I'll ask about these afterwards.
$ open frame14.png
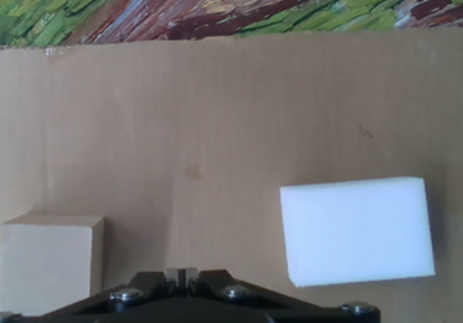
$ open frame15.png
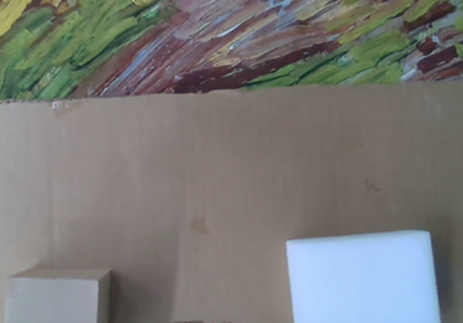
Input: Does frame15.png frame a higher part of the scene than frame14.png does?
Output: yes
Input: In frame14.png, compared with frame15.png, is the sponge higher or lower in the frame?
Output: higher
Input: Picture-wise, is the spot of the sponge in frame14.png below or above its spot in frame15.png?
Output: above
